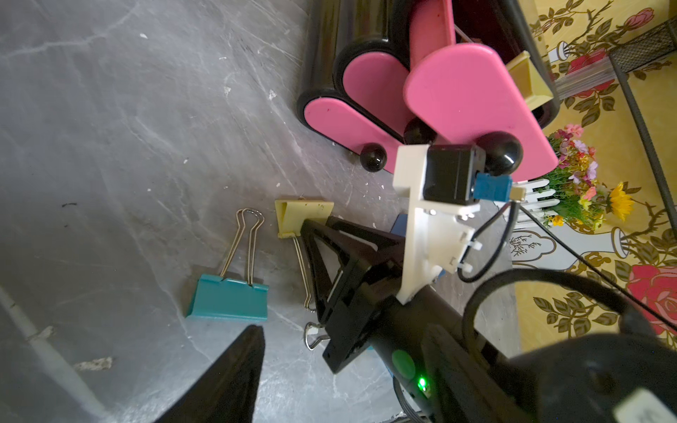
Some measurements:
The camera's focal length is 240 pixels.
**Question:** Before approaching the yellow binder clip at (527, 80), how far must I move horizontally and vertically to be lined up (cm)? A rough figure will do.
**Answer:** Right 11cm / up 9cm.

**Question:** Should the end effector go left or right so it's aligned with the teal clip at (228, 298)?
**Answer:** Left.

**Question:** Quick check: fingertips to the yellow binder clip at (527, 80), along the approach axis, how far (cm)? A rough figure will do.
**Answer:** 10cm.

**Question:** Tell me whether the jaws would still fall short of the teal clip at (228, 298) once pushed 12cm along their axis.
**Answer:** No.

